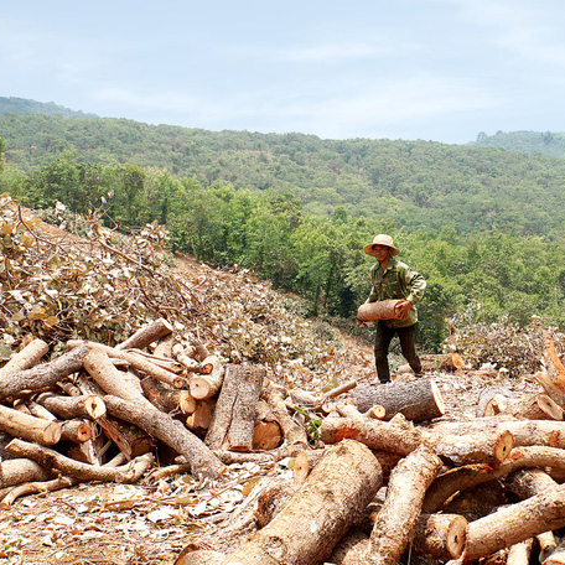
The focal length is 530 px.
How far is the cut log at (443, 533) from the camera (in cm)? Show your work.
Edge pixels: (413, 537), (466, 537)
Physical size ≈ 25.9 cm
Size in the image = 466 - 413 = 53 px
Depth = focal length · physical size / size in the image = 530 · 25.9 / 53 = 259.0 cm
